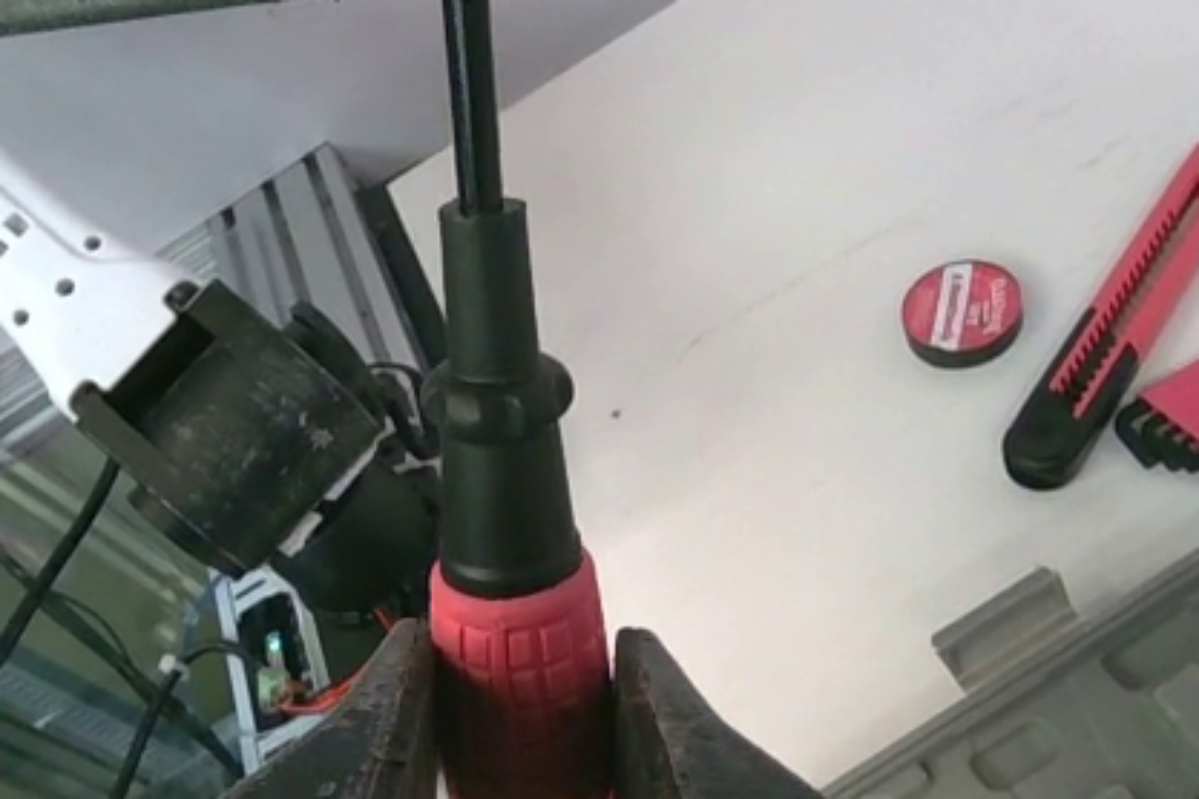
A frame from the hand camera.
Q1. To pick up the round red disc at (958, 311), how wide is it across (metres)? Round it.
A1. 0.04

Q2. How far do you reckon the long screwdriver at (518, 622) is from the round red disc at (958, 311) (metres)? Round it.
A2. 0.34

